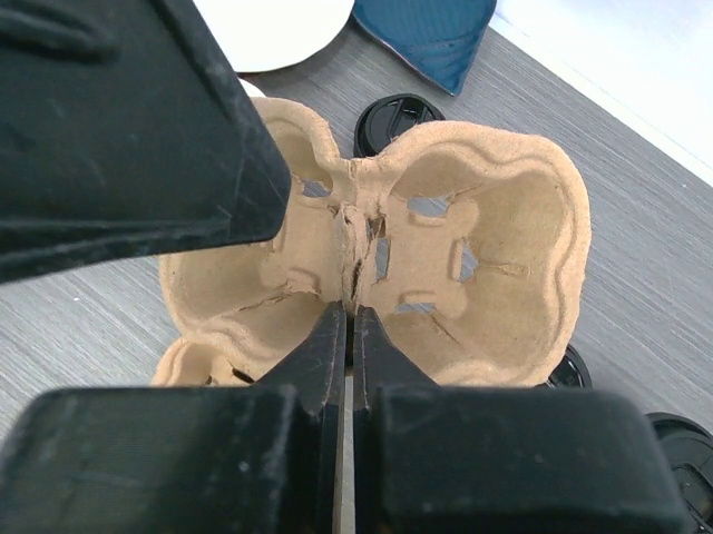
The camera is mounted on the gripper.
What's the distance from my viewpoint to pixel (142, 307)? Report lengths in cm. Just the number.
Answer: 37.3
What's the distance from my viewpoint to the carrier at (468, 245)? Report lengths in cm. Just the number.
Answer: 19.5
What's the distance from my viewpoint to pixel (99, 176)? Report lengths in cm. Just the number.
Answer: 5.0
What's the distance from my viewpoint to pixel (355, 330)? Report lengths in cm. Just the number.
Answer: 12.0
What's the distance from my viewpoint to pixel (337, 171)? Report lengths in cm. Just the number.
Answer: 13.4
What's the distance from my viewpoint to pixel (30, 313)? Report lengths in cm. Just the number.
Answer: 36.2
